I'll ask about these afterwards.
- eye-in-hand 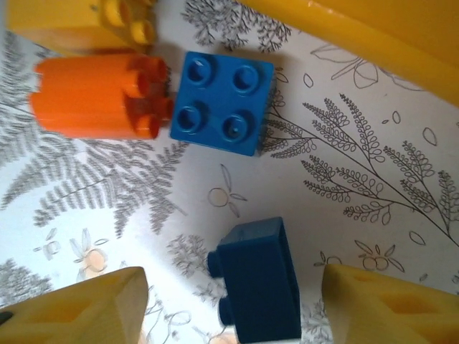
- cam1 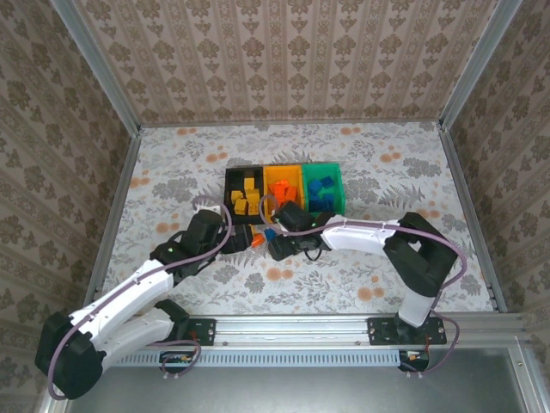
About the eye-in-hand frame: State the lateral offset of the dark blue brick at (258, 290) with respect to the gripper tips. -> 0.7 cm right
